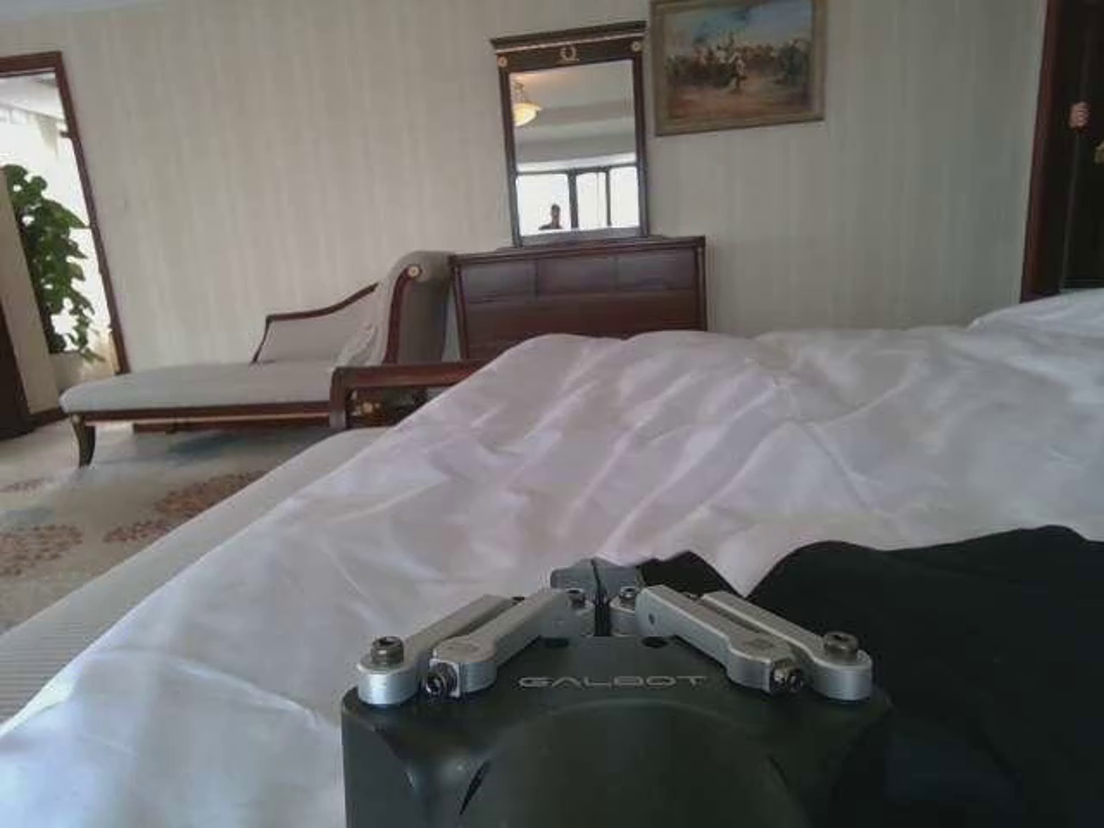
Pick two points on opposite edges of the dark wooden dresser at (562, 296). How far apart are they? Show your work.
Real size ≈ 110.1 cm
Edges: (458, 307), (705, 282)
Size in the image = √((705 − 458)² + (307 − 282)²) = 248 px
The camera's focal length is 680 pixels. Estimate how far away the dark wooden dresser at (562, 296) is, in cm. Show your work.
Distance = focal length × real size ÷ size in the image = 680 × 110.1 ÷ 248 = 301.9 cm
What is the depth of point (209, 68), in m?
3.402
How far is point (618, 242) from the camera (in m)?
2.977
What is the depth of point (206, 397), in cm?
300.0
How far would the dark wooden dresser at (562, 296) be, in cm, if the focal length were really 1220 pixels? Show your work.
Distance = focal length × real size ÷ size in the image = 1220 × 110.1 ÷ 248 = 541.6 cm
